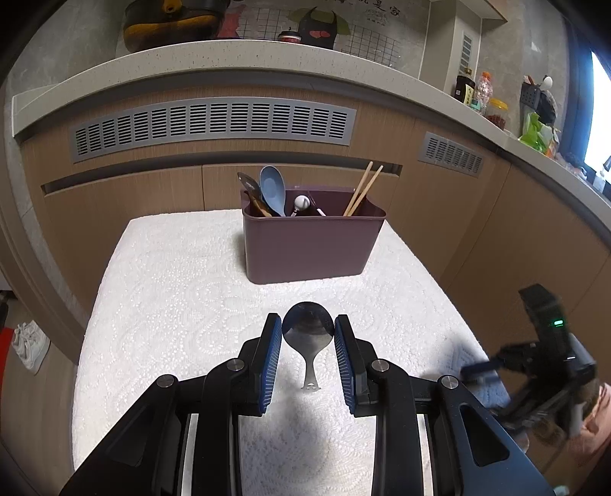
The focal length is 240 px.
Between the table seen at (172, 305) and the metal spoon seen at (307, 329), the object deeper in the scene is the table.
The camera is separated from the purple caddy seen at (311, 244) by 29.2 cm.
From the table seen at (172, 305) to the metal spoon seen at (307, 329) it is 21.4 cm.
